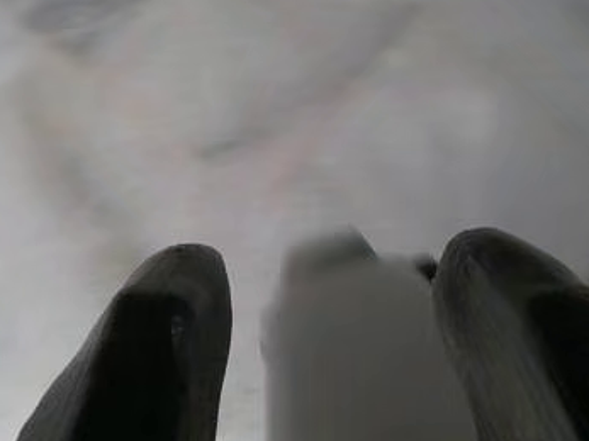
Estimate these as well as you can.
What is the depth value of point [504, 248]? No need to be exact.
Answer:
Close to 0.09 meters.
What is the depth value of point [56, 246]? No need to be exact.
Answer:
Close to 0.62 meters.
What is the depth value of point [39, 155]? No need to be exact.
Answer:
Close to 0.64 meters.
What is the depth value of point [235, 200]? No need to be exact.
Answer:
Close to 0.61 meters.
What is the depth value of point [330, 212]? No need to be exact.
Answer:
Close to 0.61 meters.
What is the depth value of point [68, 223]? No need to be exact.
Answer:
Close to 0.62 meters.
